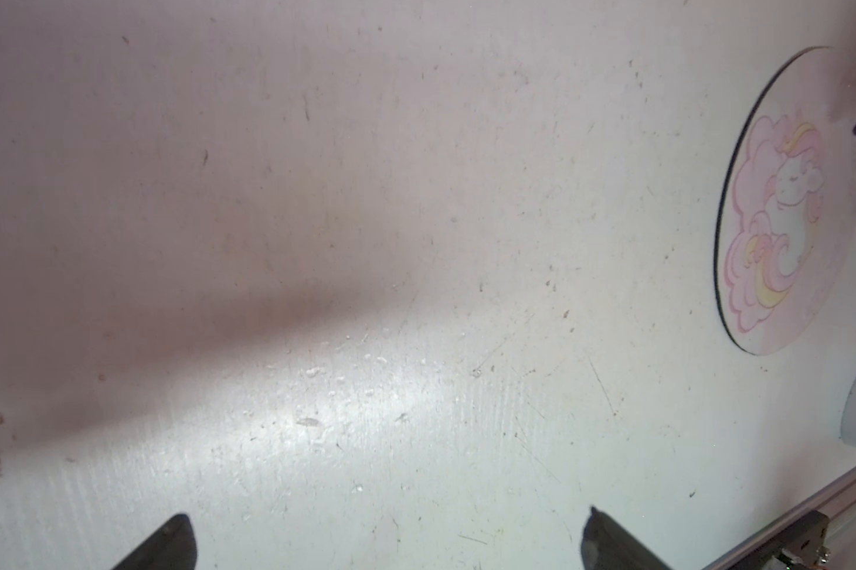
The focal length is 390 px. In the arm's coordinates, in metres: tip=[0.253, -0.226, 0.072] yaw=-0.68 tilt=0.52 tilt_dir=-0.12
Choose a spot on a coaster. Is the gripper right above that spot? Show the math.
Coaster: pixel (776, 214)
Where the gripper would land: (314, 431)
Gap right in the picture ≈ 0.300 m
Gap up in the picture ≈ 0.077 m
Picture right, in the arm's axes = (cos(yaw), sin(yaw)) = (cos(-0.68), sin(-0.68)) = (0.778, -0.629)
Picture up, in the arm's axes = (-sin(yaw), cos(yaw)) = (0.629, 0.778)
Move = gap right × picture right + gap up × picture up = 0.300 × (0.778, -0.629) + 0.077 × (0.629, 0.778) = (0.282, -0.129) m
Goal = tip + move = (0.253, -0.226) + (0.282, -0.129) = (0.535, -0.355) m
Length of the move = √(0.282² + (-0.129)²) = 0.310 m
Lined up (within 0.02 m)? 0.310 ≥ 0.02, so no
